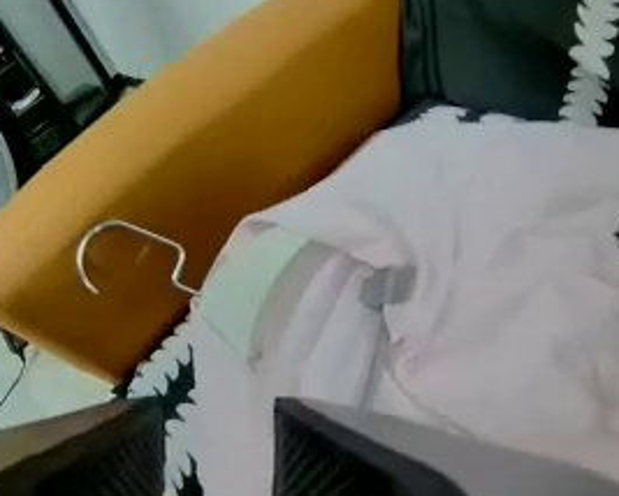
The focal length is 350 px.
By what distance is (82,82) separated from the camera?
122.9 centimetres

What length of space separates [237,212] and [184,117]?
0.105m

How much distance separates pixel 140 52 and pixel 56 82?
0.474m

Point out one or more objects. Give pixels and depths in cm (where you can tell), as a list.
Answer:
- cloth (548, 293)
- metal hanger hook (151, 235)
- orange armrest (202, 154): 26.3 cm

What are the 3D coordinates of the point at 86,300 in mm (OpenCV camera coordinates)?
(-175, 46, 243)

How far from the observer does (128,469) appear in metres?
0.075

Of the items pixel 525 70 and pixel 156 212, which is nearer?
pixel 156 212

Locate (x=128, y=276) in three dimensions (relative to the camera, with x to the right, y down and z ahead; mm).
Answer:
(-147, 26, 263)

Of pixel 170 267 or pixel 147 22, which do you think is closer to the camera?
pixel 170 267

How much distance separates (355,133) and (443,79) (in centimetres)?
13.7

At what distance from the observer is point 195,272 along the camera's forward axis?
315mm

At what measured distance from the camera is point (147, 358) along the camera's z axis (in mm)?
326

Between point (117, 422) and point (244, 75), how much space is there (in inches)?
10.78

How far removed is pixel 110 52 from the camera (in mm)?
1142

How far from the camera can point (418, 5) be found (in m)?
0.360

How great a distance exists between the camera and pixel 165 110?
245mm

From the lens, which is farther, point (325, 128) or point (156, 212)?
point (325, 128)

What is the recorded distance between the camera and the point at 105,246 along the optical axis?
0.234 m
